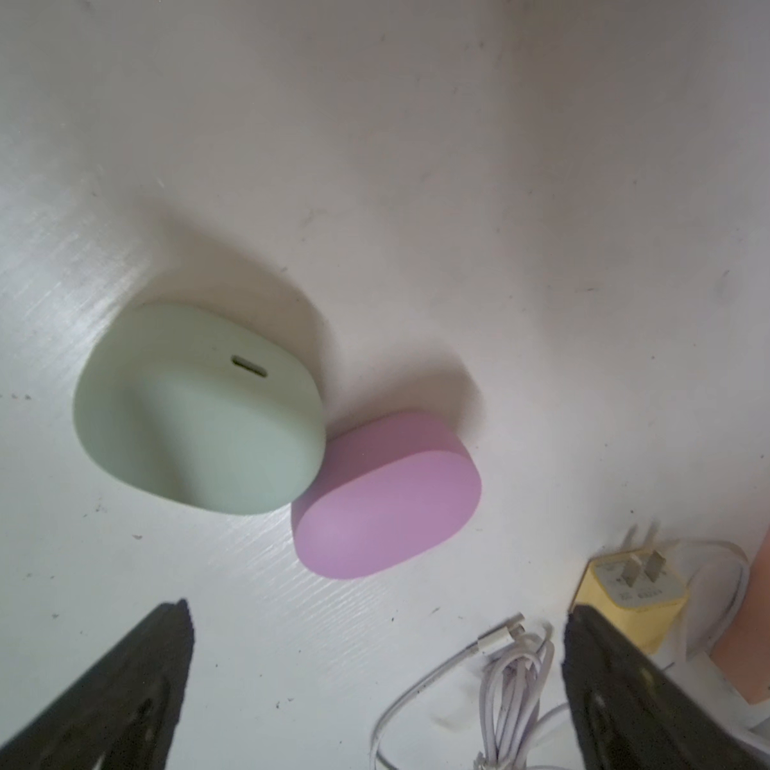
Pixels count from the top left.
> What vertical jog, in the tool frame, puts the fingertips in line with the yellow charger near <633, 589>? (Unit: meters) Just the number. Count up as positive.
-0.082
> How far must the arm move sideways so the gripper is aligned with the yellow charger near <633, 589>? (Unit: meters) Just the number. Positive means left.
-0.120
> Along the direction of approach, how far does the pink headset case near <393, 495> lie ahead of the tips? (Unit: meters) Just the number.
0.036
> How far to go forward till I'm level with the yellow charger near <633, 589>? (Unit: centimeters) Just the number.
7.6
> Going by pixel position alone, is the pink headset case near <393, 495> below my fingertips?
no
